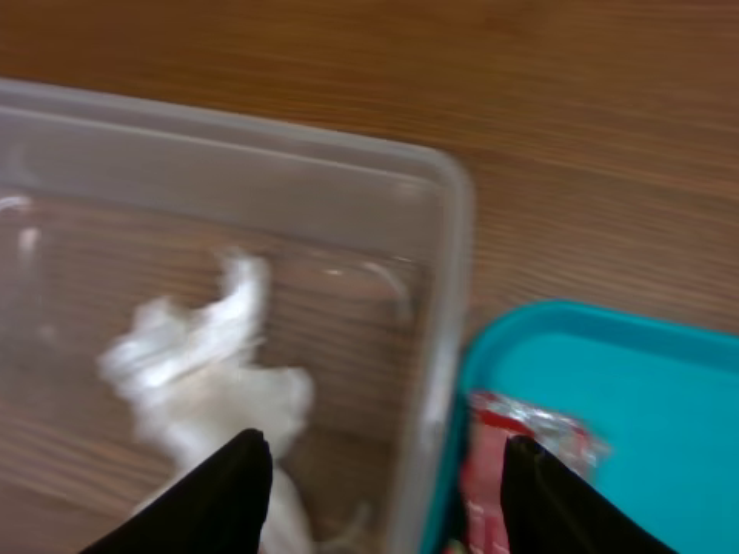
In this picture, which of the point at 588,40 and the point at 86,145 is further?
the point at 588,40

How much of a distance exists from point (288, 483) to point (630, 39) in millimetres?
322

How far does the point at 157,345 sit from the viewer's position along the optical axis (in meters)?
0.270

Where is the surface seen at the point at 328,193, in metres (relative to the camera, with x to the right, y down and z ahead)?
(-0.018, -0.037, 0.222)

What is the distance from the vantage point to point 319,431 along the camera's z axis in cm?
25.5

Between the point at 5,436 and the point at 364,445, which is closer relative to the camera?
the point at 364,445

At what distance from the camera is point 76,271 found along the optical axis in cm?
29.8

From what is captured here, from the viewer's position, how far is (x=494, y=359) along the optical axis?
0.251 meters

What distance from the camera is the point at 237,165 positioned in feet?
0.717

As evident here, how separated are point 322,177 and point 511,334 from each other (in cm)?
12.4

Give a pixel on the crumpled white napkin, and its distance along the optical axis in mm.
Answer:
[210,362], 263 mm

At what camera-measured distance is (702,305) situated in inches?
9.82

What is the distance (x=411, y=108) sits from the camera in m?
0.303

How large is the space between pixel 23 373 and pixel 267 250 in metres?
0.152

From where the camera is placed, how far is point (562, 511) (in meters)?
0.065

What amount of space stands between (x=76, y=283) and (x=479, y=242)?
0.766 feet

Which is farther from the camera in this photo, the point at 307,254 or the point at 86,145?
the point at 307,254

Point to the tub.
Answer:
(425, 277)

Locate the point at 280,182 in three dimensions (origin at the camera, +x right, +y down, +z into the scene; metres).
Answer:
(-0.039, -0.042, 0.223)
